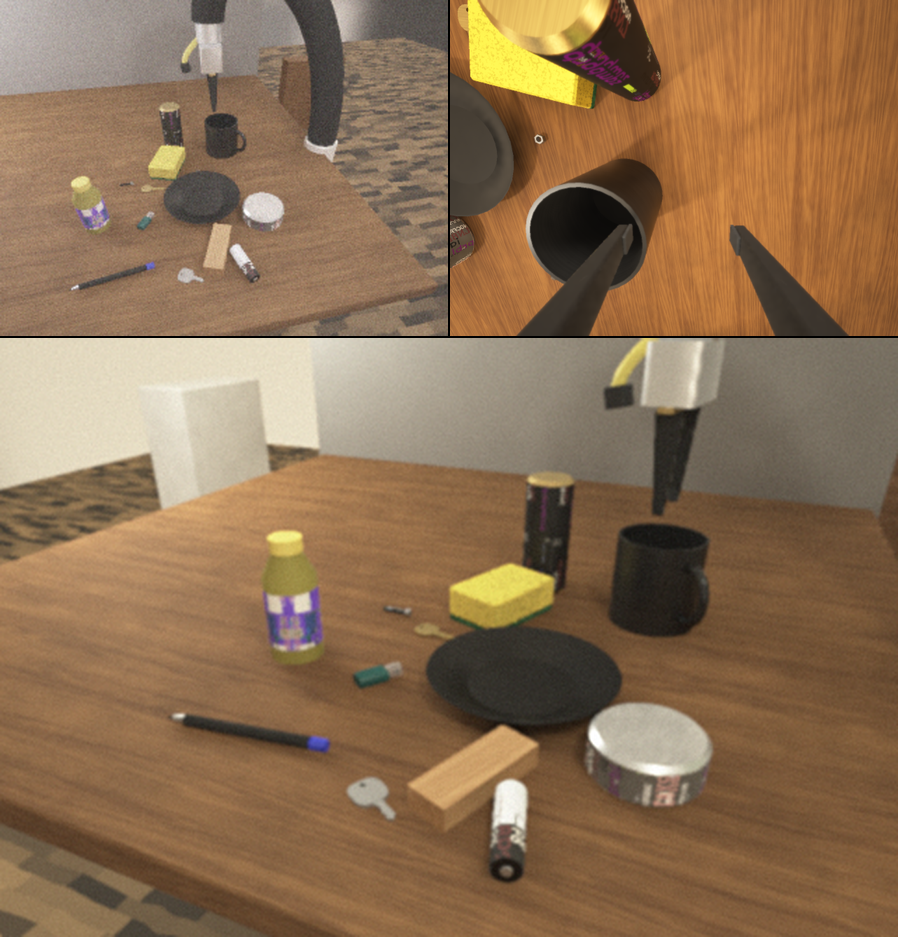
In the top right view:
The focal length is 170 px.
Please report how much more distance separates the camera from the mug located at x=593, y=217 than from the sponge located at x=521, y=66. 5.1 cm
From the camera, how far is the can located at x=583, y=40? 6.5 cm
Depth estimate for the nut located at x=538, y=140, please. 20.8 cm
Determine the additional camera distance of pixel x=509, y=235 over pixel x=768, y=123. 5.4 cm
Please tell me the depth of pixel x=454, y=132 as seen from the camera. 21.0 cm
